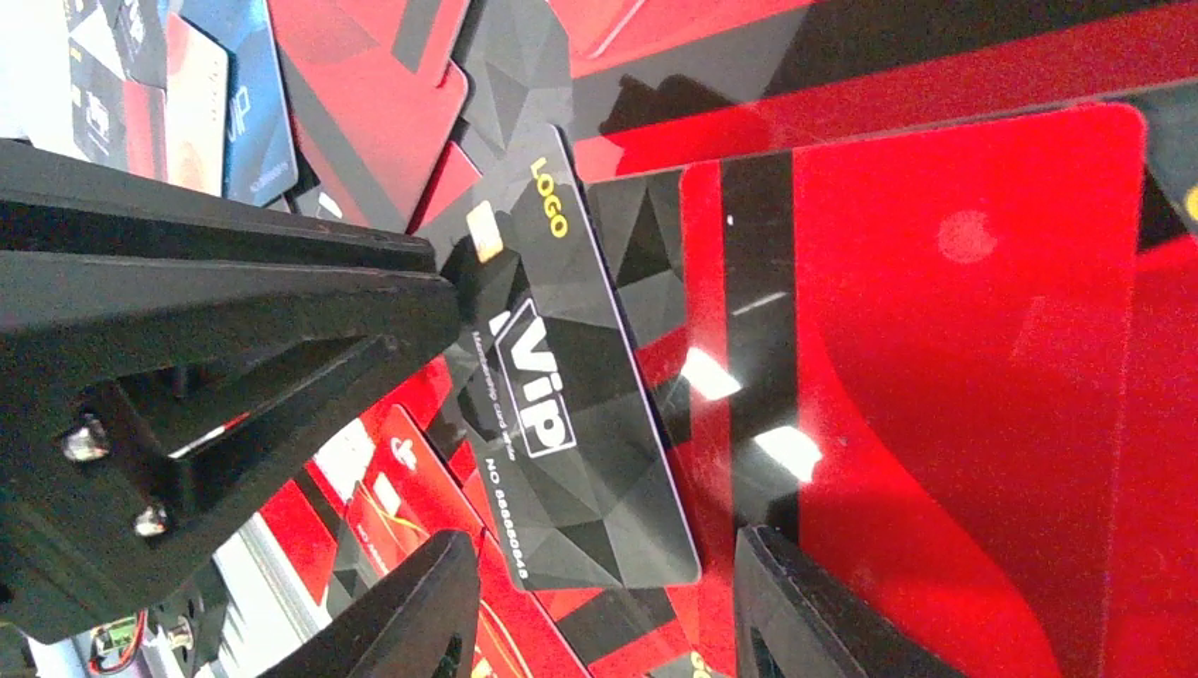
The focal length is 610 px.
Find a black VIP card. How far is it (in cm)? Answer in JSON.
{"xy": [562, 437], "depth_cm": 12.0}
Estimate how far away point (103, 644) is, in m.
0.28
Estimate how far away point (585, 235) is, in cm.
11.0
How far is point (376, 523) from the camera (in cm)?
17.4
